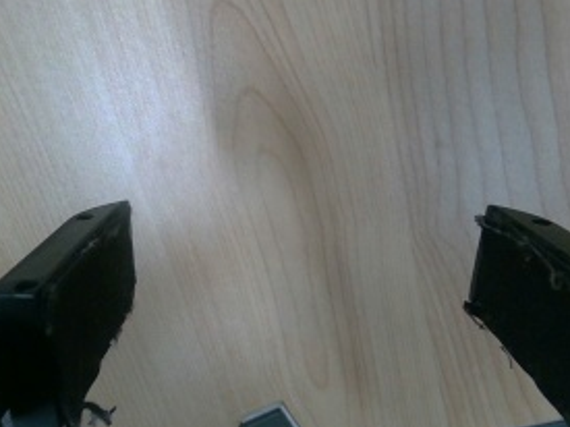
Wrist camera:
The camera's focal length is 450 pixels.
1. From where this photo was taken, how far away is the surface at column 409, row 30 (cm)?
15.1
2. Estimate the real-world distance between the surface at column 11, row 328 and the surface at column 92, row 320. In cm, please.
1.7
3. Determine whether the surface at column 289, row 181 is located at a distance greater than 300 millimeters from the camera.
no
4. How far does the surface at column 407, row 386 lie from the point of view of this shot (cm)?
19.5
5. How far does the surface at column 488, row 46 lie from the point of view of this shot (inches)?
6.1
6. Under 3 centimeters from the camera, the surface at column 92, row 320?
no
